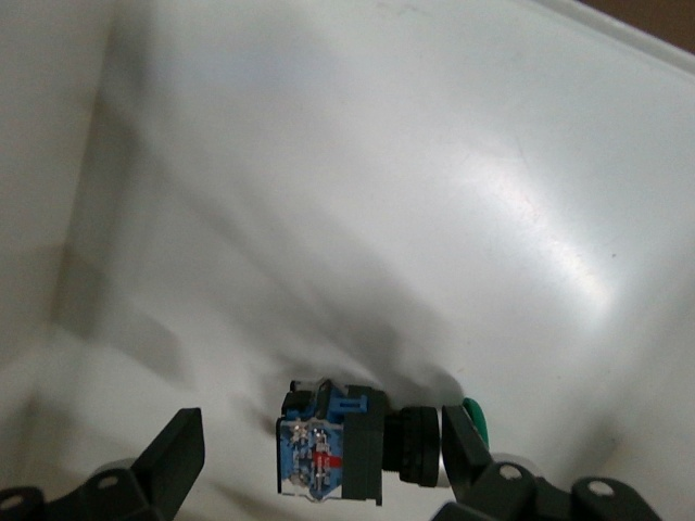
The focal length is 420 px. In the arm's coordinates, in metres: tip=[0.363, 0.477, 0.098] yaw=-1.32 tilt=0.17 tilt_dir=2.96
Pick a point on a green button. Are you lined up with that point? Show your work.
Green button: at (375, 443)
Going straight down, the gripper lands at: (322, 415)
Error right in the image ≈ 0.021 m
Error up in the image ≈ -0.003 m
Image right, in the arm's axes = (cos(yaw), sin(yaw)) = (cos(-1.32), sin(-1.32)) = (0.248, -0.969)
Image up, in the arm's axes = (-sin(yaw), cos(yaw)) = (0.969, 0.248)
Move = error right × image right + error up × image up = 0.021 × (0.248, -0.969) + (-0.003) × (0.969, 0.248) = (0.002, -0.021) m
Goal = tip + move = (0.363, 0.477) + (0.002, -0.021) = (0.365, 0.456) m
Length of the move = √(0.002² + (-0.021)²) = 0.021 m
Lined up (within 0.02 m)? 0.021 ≥ 0.02, so no
